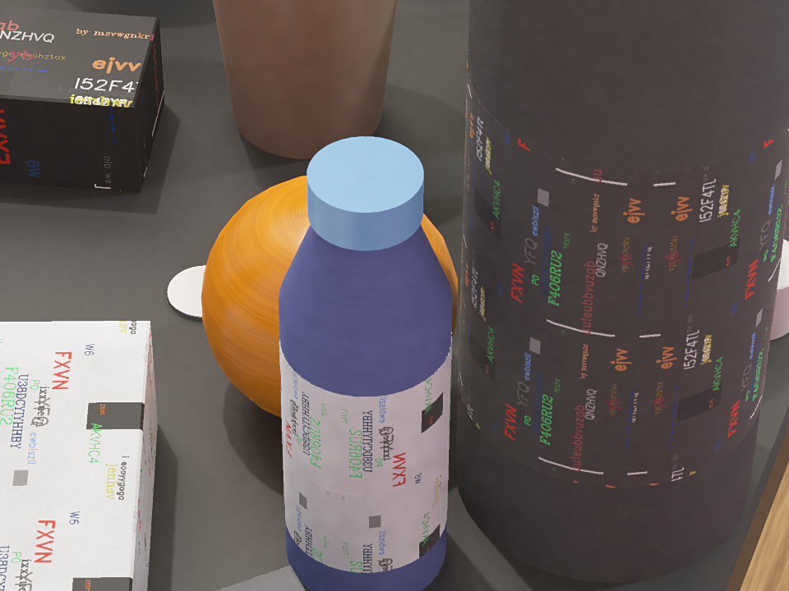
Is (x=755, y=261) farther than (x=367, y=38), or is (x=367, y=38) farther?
(x=367, y=38)

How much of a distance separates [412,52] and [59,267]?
16.0 cm

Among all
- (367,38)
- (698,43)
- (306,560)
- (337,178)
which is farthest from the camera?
(367,38)

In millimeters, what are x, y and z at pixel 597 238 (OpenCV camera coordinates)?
(52, -15, 715)

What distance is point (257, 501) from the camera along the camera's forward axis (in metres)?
0.83

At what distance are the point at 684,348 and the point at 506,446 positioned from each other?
2.64 inches

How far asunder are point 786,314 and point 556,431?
0.14m

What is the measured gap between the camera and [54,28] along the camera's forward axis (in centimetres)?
93.1

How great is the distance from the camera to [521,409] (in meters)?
0.77

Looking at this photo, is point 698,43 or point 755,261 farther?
point 755,261

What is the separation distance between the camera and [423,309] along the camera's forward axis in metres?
0.73

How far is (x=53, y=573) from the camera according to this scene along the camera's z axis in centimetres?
74.8

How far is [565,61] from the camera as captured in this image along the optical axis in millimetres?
681

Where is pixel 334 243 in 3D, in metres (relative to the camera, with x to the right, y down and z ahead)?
(-0.015, -0.013, 0.715)

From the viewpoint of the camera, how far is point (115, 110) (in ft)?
2.96

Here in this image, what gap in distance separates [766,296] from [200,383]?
0.19 m

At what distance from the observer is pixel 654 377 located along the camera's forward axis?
74.8 centimetres

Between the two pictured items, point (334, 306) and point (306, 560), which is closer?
point (334, 306)

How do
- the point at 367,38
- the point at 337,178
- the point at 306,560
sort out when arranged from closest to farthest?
the point at 337,178, the point at 306,560, the point at 367,38

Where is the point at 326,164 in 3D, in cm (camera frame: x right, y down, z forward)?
(-1.7, -3.4, 71.9)

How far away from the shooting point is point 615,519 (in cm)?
78.6

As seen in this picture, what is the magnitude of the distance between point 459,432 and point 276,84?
0.16 meters

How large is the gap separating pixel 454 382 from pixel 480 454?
0.221 ft
